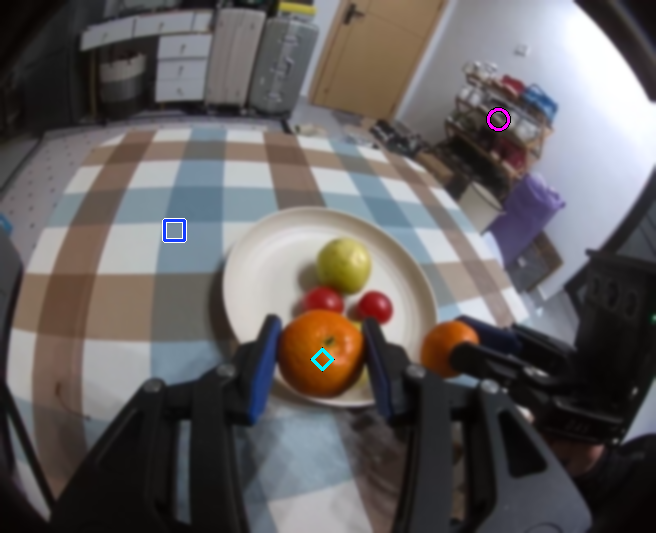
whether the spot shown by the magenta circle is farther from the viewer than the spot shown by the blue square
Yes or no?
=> Yes.
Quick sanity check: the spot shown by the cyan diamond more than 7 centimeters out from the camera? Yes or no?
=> Yes.
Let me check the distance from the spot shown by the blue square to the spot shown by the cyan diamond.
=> 20.7 centimeters.
